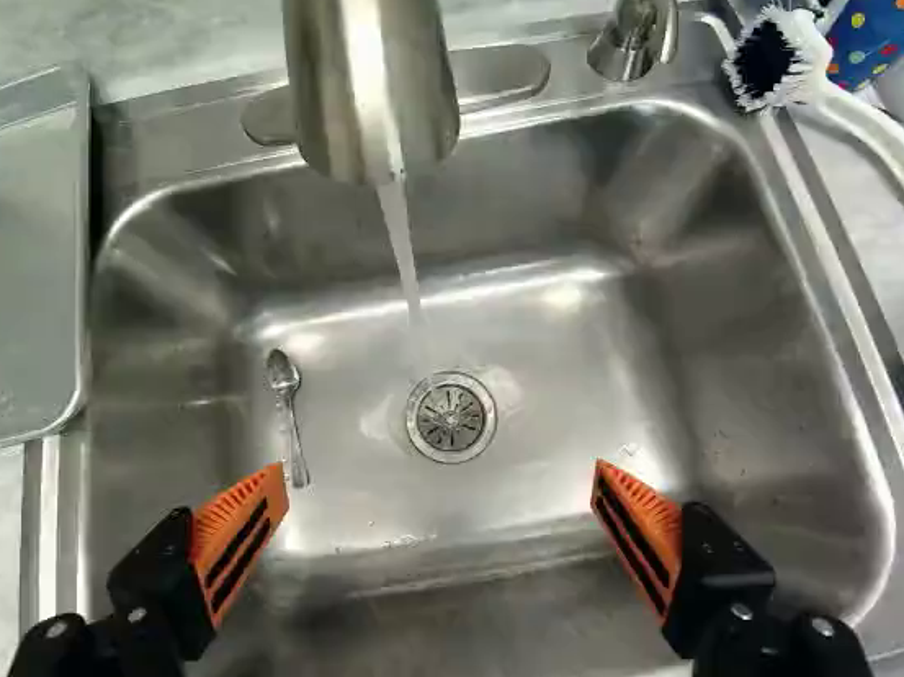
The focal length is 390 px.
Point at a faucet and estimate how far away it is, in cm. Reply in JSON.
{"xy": [371, 79], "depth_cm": 10.3}
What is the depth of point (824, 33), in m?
0.28
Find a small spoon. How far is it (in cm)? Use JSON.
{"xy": [290, 416], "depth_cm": 48.7}
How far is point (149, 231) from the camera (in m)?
0.33
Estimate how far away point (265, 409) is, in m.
0.48
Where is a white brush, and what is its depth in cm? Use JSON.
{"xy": [860, 110], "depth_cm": 27.5}
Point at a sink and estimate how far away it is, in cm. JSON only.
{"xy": [553, 416], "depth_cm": 48.1}
